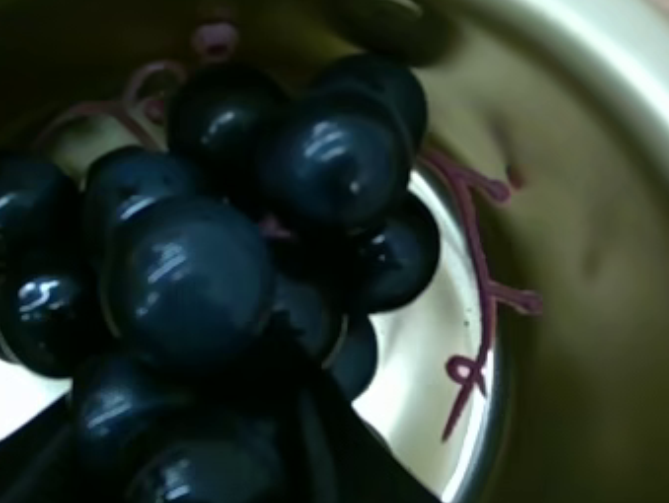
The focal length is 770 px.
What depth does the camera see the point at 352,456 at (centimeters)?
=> about 9.0 cm
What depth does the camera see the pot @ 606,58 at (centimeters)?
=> about 9.0 cm
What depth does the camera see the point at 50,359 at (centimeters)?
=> about 11.1 cm
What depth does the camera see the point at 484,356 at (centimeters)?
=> about 16.7 cm
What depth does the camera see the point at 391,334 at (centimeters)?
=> about 16.5 cm
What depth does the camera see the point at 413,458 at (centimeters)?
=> about 17.0 cm
